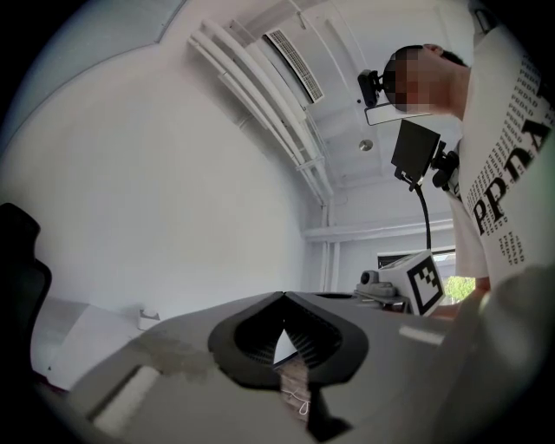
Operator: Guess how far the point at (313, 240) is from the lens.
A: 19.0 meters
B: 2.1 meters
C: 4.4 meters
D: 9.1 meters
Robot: B
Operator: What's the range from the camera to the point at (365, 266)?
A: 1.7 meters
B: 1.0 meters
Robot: A
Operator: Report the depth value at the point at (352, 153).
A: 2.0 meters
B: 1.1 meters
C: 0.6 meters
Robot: A
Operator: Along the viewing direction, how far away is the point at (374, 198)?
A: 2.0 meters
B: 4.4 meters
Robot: A
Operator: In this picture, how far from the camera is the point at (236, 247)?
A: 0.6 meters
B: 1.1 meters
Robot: B
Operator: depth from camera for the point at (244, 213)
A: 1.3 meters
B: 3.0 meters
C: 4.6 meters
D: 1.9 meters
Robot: A
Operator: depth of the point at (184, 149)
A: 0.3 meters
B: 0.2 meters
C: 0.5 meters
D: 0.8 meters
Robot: D
